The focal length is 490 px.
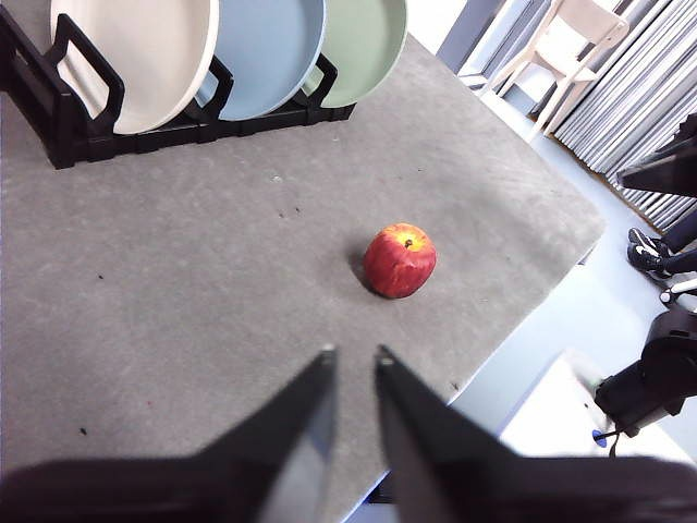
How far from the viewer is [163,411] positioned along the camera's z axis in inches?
13.57

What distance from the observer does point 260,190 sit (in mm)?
535

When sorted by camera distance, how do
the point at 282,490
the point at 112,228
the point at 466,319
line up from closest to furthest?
the point at 282,490 < the point at 112,228 < the point at 466,319

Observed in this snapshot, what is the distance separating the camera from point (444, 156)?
2.578 ft

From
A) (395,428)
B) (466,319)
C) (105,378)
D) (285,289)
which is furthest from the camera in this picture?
(466,319)

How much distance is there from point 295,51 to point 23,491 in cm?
53.9

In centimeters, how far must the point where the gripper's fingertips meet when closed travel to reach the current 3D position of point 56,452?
26.4

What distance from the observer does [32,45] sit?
399mm

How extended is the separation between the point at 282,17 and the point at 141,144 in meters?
0.21

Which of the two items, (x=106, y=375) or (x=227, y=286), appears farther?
(x=227, y=286)

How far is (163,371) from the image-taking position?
14.26 inches

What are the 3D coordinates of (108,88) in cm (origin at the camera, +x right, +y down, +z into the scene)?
(-23.4, -16.4, 47.0)

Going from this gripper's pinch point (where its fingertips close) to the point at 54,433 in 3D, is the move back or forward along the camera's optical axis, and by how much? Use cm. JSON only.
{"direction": "forward", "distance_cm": 17.5}

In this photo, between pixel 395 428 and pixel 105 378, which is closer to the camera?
pixel 395 428

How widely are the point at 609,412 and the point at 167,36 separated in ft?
2.02

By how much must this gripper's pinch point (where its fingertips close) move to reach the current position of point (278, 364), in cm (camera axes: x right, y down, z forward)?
(-6.5, 5.8, 27.7)

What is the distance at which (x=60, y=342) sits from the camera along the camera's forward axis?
13.44 inches

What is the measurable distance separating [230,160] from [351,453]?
0.33 metres

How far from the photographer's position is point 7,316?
0.34 m

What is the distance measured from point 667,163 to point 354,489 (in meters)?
0.39

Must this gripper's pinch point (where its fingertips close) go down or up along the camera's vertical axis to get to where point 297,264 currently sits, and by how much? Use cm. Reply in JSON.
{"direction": "up", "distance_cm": 2.5}

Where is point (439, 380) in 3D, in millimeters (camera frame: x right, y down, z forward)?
(81, 116, 484)

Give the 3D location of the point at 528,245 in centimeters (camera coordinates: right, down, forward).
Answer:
(25.5, -2.4, 73.4)

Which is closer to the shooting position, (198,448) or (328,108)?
(198,448)

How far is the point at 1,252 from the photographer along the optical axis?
36.1 centimetres

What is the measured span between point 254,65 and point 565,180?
0.66 meters

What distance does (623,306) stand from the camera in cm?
255.5
